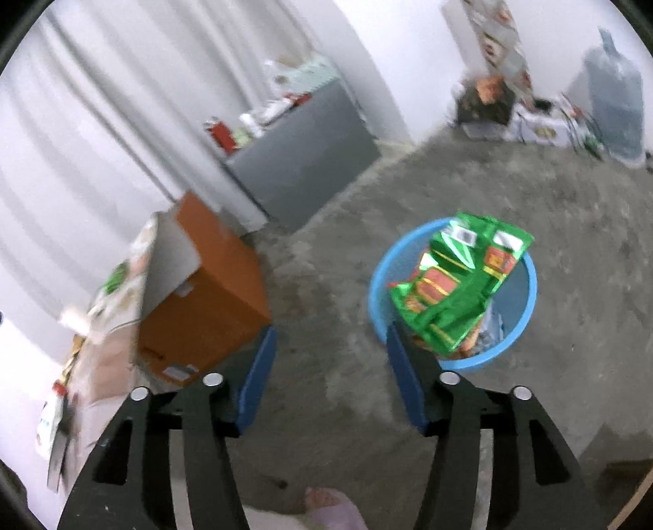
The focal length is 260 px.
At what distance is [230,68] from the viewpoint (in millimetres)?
873

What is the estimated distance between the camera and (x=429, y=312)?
330mm

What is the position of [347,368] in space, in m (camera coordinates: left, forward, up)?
(-0.050, 0.577, -0.248)

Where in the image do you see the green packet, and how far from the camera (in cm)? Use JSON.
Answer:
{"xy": [455, 284], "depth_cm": 34.1}

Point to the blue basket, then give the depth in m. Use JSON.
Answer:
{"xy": [518, 326], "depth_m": 0.244}

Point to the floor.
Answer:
(576, 225)

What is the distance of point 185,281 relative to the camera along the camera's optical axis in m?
0.599

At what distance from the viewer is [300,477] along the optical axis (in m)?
0.447

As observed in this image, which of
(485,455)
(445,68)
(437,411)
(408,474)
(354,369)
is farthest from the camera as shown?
(445,68)

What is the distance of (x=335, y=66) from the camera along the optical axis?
0.888 metres

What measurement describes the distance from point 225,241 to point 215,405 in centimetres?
87.8

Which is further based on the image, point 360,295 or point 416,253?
point 360,295

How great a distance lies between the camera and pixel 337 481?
407 millimetres

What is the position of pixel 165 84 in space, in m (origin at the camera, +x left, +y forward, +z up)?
(0.696, 0.731, 0.772)

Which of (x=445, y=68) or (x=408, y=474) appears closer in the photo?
(x=408, y=474)

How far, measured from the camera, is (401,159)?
3.243 feet

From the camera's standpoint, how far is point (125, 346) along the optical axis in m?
0.197

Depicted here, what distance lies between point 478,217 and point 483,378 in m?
0.307

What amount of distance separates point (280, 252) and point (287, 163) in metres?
0.359

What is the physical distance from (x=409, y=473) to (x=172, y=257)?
65.7 centimetres
